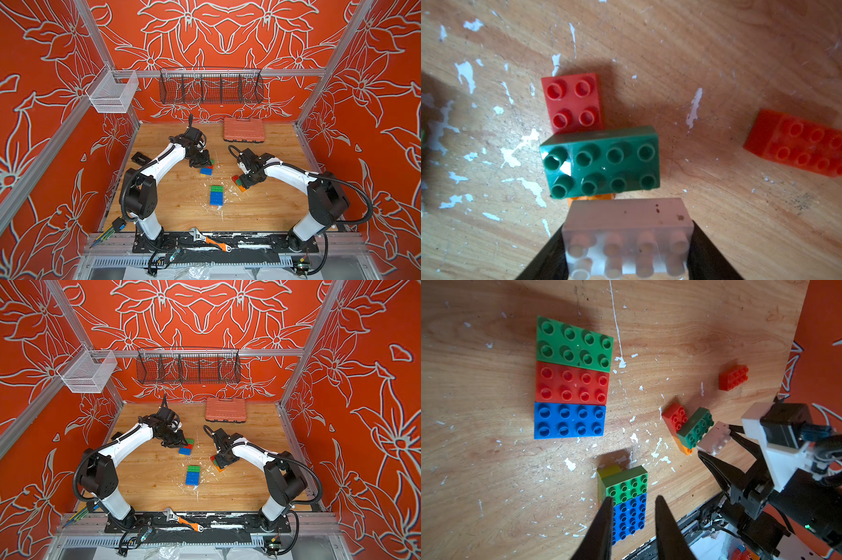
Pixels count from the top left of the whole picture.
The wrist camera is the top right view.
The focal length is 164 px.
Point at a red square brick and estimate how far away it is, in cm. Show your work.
Pixel: (572, 103)
Opposite edges: (546, 106), (600, 101)
Size in pixels = √((600 − 546)² + (106 − 101)²) = 54 px
Physical size ≈ 3.2 cm
Distance = focal length × physical size ÷ size in pixels = 164 × 3.2 ÷ 54 = 9.7 cm
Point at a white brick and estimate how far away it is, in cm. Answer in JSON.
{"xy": [626, 236], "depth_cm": 7.9}
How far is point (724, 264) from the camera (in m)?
0.065
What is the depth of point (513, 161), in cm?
12.9
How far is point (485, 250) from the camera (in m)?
0.151
